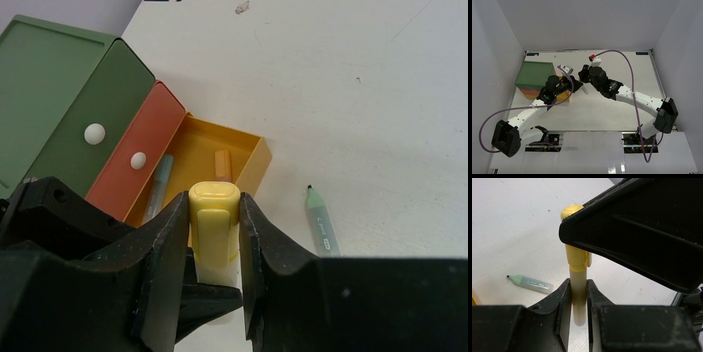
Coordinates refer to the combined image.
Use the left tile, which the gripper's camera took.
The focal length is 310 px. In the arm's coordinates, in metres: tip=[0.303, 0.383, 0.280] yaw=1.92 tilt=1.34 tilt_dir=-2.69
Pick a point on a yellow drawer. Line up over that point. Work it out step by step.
Yellow drawer: at (264, 160)
Where the gripper would land: (215, 202)
Offset right in the image ≈ -0.036 m (measured in the arm's xy plane; from this camera angle, the point appears right of the landing spot)
Offset up in the image ≈ 0.132 m
Image right, in the arm's axes = (cos(yaw), sin(yaw)) = (cos(1.92), sin(1.92)) = (-0.342, 0.940)
Image up, in the arm's axes = (-sin(yaw), cos(yaw)) = (-0.940, -0.342)
Move = offset right * image right + offset up * image up = -0.036 * (-0.342, 0.940) + 0.132 * (-0.940, -0.342) = (-0.112, -0.079) m
Goal = tip + move = (0.303, 0.383) + (-0.112, -0.079) = (0.191, 0.304) m
Distance to move = sqrt((-0.112)^2 + (-0.079)^2) = 0.137 m
Lined up already (within 0.02 m)? 0.137 >= 0.02, so no
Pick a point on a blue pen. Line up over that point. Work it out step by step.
Blue pen: at (159, 182)
Where the gripper would land: (215, 202)
Offset right in the image ≈ -0.198 m
Offset up in the image ≈ 0.124 m
Image right, in the arm's axes = (cos(yaw), sin(yaw)) = (cos(1.92), sin(1.92)) = (-0.342, 0.940)
Image up, in the arm's axes = (-sin(yaw), cos(yaw)) = (-0.940, -0.342)
Move = offset right * image right + offset up * image up = -0.198 * (-0.342, 0.940) + 0.124 * (-0.940, -0.342) = (-0.049, -0.229) m
Goal = tip + move = (0.303, 0.383) + (-0.049, -0.229) = (0.254, 0.154) m
Distance to move = sqrt((-0.049)^2 + (-0.229)^2) = 0.234 m
Lined up already (within 0.02 m)? 0.234 >= 0.02, so no
